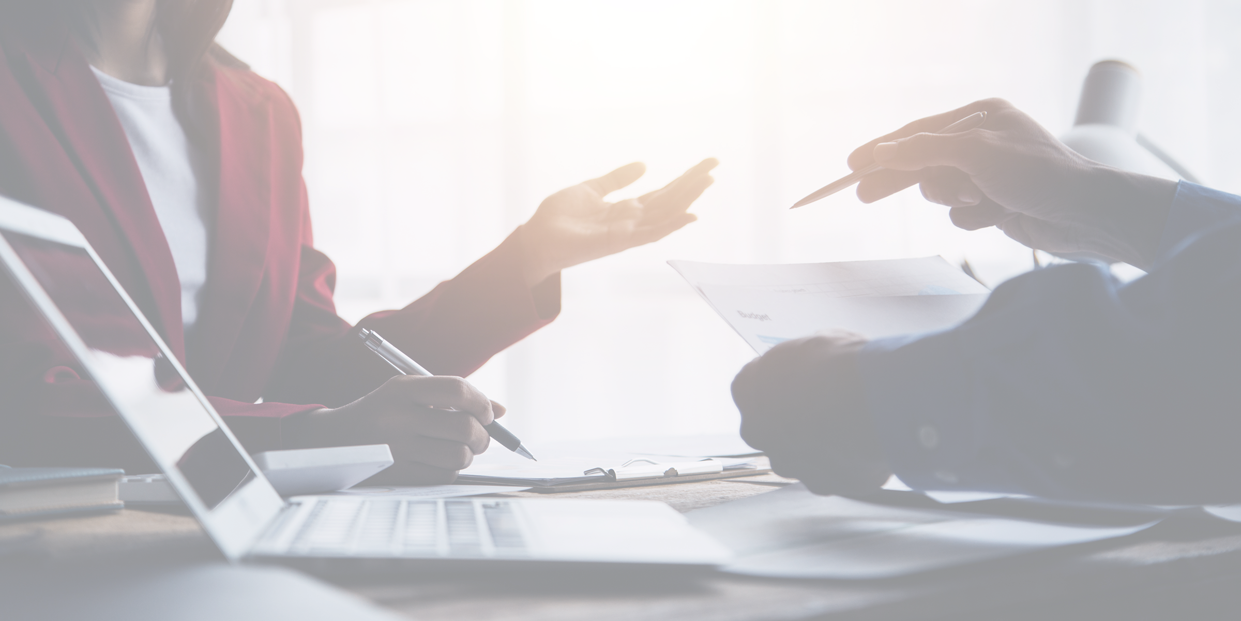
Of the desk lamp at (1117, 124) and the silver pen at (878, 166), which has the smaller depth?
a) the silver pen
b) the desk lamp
a
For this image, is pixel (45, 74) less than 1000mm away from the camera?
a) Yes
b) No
a
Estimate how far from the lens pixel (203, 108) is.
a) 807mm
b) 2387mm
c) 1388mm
a
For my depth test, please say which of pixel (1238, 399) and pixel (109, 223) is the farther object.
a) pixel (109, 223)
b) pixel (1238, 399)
a
